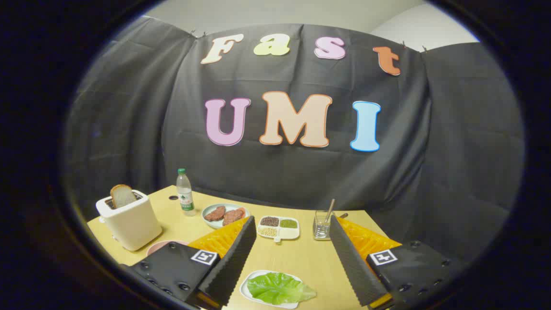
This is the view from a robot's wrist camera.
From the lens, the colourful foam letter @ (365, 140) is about 82.1 cm away.
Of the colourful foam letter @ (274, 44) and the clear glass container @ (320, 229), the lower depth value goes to the clear glass container.
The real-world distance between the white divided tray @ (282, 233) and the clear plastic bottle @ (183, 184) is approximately 43.2 cm.
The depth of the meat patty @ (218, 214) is 55.7 cm.
